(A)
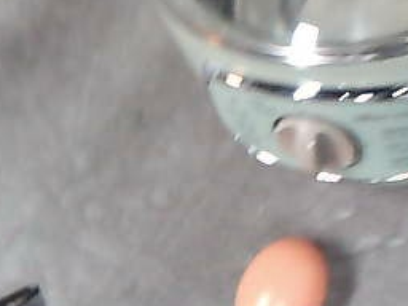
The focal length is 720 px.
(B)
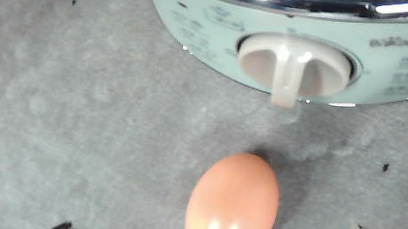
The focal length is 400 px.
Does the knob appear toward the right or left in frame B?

right

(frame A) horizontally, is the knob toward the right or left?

right

